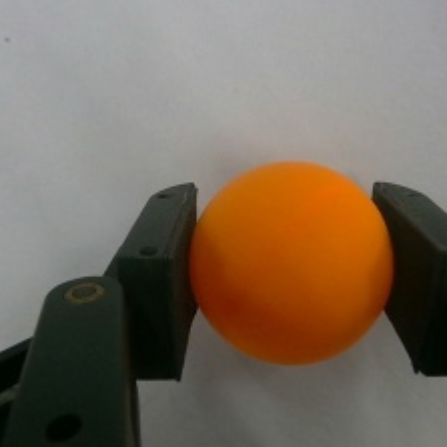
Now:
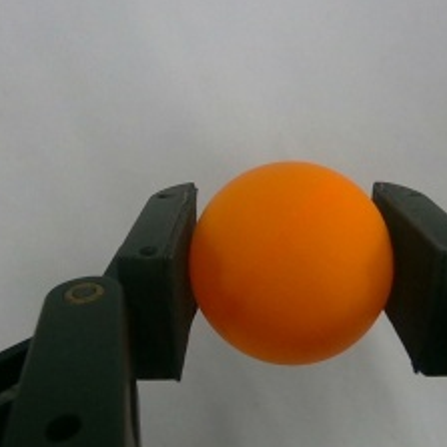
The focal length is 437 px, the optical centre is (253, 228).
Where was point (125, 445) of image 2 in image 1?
on the gripper
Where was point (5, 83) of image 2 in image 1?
out of view
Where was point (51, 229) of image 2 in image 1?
out of view
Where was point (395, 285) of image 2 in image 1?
on the gripper
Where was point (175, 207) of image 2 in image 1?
on the gripper
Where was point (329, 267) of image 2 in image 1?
moved
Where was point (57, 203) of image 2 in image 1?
out of view
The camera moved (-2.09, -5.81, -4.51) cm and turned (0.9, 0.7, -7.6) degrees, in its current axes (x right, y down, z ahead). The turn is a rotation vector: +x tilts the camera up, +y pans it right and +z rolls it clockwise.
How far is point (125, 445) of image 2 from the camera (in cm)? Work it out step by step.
In image 1: it moves with the camera, so can't triangulate
Depth by eye ≈ 4.7 cm
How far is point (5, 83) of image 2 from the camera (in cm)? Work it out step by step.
In image 1: out of view, so can't triangulate
Depth by eye ≈ 15.7 cm
